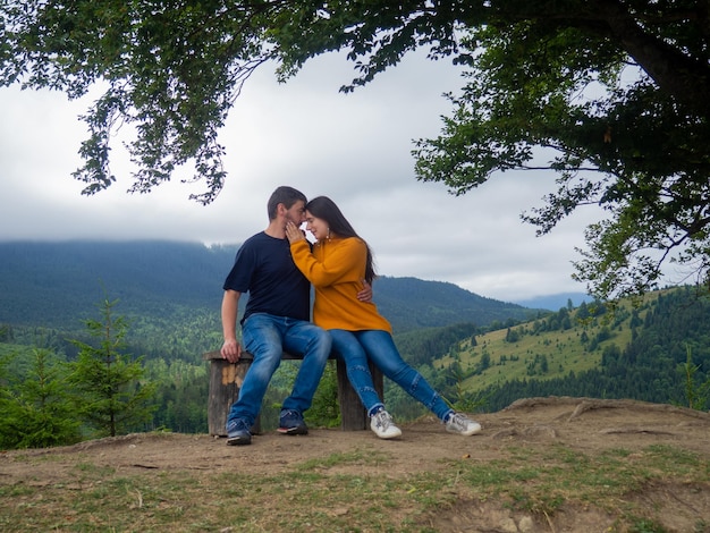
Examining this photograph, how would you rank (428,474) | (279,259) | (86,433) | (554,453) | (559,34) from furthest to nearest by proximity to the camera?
(86,433) → (559,34) → (279,259) → (554,453) → (428,474)

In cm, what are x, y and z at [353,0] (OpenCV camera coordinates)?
(-2, -319, 805)

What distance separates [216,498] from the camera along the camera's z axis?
486 cm

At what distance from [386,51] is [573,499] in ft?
17.3

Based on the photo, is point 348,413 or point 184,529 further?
point 348,413

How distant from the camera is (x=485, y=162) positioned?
1425 cm

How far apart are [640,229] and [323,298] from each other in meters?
11.6

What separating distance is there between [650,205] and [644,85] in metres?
3.72

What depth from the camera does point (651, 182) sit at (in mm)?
14789

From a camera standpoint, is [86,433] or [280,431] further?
[86,433]

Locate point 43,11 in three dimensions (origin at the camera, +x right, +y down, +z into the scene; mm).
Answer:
(-4098, -3351, 8828)

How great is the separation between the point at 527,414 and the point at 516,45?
6070mm

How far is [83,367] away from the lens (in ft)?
48.6

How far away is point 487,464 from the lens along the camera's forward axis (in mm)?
5855

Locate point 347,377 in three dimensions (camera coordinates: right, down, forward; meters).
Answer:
(-0.09, 1.31, 7.97)

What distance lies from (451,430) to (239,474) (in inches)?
116

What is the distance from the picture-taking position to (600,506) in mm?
4945

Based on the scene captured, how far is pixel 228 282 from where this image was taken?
7.47m

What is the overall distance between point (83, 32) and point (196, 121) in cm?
190

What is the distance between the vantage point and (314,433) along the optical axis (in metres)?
7.63

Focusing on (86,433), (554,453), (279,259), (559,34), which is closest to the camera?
(554,453)

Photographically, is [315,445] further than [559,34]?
No

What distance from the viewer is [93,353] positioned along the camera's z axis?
15.3m
